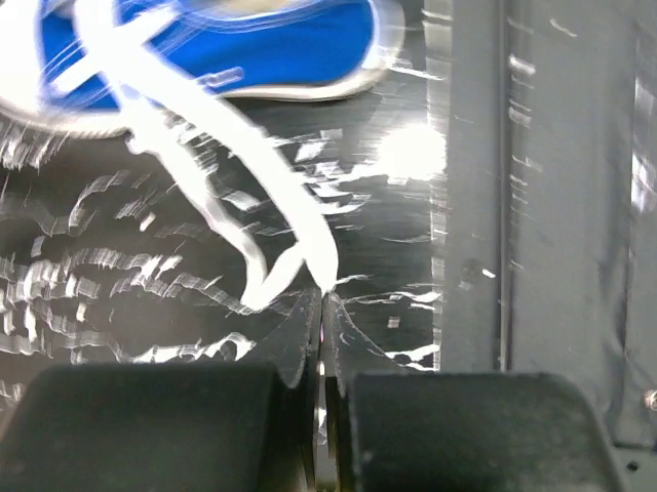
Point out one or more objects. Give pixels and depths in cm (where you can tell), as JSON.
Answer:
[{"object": "shoe", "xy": [257, 41], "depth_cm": 18.7}, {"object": "white lace", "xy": [221, 138]}]

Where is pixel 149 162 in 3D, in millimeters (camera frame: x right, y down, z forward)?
(-123, -60, 271)

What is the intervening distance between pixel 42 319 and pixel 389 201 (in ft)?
0.910

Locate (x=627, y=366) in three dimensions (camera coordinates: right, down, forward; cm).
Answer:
(16.8, 6.6, 22.4)

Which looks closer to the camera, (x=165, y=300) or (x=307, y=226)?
(x=307, y=226)

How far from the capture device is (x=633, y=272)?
217mm

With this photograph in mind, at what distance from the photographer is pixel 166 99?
9.04 inches

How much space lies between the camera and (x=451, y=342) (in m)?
0.246

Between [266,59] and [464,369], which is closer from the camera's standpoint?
[266,59]

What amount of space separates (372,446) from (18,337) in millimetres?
379

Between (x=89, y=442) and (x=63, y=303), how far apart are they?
0.327 m

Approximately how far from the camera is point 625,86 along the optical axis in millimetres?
208

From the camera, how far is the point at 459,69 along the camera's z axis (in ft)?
0.745

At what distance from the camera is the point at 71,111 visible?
0.782 ft

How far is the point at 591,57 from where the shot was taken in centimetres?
21.0

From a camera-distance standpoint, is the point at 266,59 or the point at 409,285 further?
the point at 409,285

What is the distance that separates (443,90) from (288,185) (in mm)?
108

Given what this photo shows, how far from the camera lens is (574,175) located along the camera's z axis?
0.219 m
